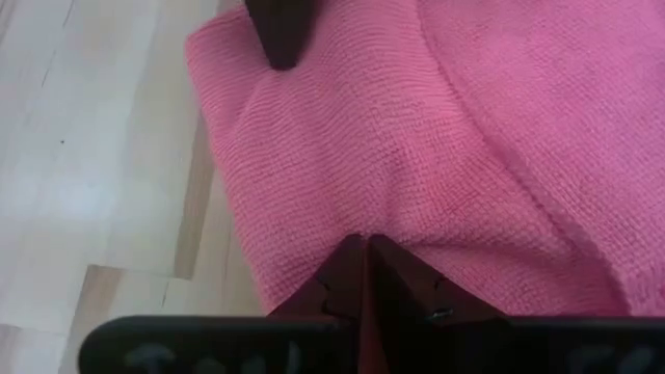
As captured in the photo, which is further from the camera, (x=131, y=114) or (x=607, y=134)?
(x=131, y=114)

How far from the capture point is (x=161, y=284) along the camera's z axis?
115 mm

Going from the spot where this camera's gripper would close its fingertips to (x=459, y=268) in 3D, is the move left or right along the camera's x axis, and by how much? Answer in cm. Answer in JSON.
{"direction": "right", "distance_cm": 2.8}

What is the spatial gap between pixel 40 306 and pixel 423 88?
0.509ft

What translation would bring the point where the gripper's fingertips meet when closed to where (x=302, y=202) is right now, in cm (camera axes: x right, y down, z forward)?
(-2.0, -1.4, 0.1)

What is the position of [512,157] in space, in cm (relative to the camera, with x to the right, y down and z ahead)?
(5.7, -1.0, 10.7)

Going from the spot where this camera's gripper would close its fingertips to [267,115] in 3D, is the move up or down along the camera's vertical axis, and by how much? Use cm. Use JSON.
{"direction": "up", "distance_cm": 4.5}

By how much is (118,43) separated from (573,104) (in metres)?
0.17

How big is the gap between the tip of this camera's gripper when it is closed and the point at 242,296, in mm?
44

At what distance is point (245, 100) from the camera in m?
0.12

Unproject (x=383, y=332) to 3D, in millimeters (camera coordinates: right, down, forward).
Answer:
(13, 36, 85)

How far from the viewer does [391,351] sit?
79 millimetres

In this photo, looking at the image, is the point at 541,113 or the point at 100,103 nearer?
the point at 541,113

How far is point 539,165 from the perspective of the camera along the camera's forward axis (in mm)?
104

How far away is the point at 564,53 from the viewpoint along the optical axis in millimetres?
114

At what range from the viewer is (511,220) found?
0.10m

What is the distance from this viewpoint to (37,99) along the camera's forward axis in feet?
0.45

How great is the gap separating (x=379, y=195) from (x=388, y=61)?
46 mm

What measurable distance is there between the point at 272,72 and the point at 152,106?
0.164 feet

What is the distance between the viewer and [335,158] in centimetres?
11.2

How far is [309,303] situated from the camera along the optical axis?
0.203 feet

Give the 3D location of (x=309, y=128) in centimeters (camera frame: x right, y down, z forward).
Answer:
(-0.8, -2.1, 11.7)

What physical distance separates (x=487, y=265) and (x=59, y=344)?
0.14 meters

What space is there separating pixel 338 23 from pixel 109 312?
128 millimetres

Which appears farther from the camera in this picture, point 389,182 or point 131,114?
point 131,114
